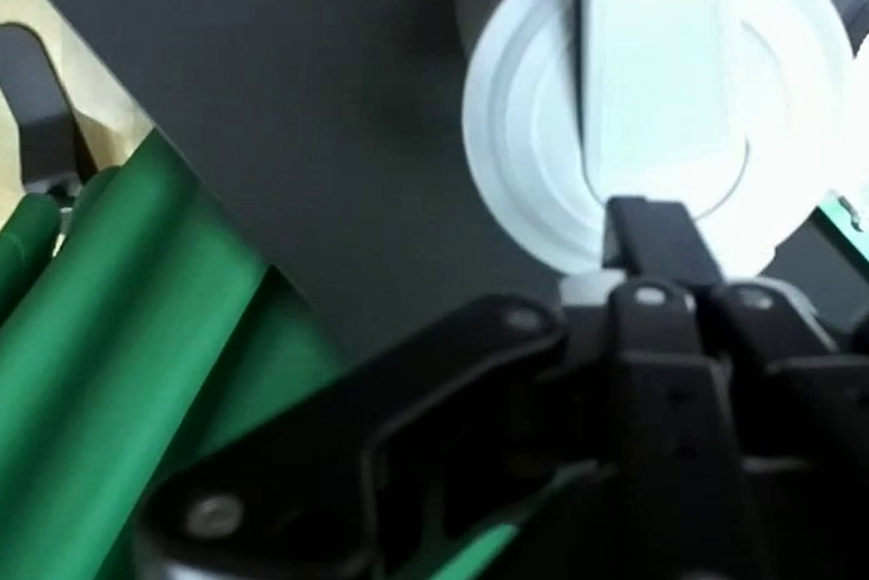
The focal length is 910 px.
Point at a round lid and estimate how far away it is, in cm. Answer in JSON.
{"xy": [656, 94], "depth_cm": 18.6}
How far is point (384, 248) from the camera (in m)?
0.484
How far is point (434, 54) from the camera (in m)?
0.441
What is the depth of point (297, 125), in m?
0.456
